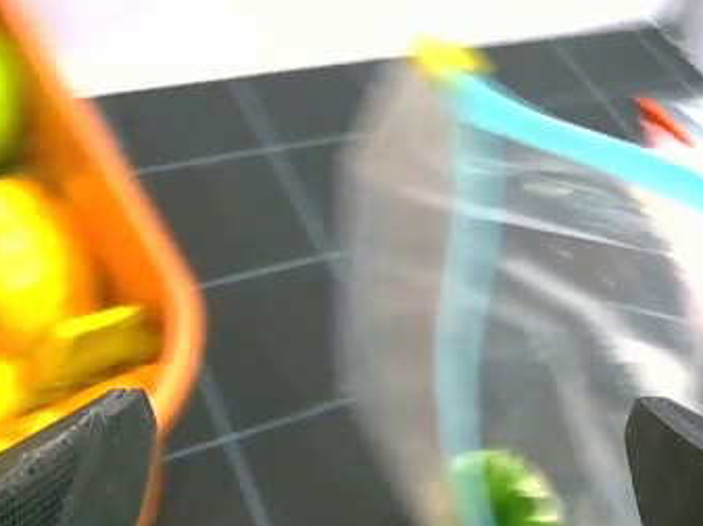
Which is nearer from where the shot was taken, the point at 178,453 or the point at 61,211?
the point at 61,211

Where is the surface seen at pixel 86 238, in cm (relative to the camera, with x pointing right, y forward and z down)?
(-12.6, 40.2, -1.1)

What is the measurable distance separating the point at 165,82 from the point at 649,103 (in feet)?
1.391

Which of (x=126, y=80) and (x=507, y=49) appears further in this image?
(x=507, y=49)

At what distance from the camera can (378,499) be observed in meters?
0.449

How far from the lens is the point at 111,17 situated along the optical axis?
613 millimetres

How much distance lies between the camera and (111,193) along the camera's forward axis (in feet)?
1.168

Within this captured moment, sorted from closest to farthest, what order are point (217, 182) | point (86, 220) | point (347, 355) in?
point (86, 220) → point (347, 355) → point (217, 182)

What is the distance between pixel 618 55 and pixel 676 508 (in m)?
0.742

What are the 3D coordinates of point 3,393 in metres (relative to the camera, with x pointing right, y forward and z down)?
(-0.147, 0.354, 0.056)

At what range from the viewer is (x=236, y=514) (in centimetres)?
43.1

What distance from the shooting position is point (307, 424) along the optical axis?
0.473m

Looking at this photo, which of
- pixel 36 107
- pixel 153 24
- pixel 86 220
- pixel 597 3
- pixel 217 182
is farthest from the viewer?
pixel 597 3

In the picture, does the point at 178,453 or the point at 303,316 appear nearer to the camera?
the point at 178,453

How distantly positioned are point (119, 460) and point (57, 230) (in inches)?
10.90

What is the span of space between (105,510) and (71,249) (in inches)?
11.11

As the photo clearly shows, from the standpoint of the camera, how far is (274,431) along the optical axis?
1.531ft

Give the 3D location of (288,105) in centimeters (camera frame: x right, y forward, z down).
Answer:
(-4.8, 65.6, -12.2)

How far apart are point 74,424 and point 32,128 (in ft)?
1.152

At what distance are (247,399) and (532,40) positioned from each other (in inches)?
18.85

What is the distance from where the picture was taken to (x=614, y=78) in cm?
76.5

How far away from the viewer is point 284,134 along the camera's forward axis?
0.633 m

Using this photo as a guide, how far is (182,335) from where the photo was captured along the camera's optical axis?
0.299 m
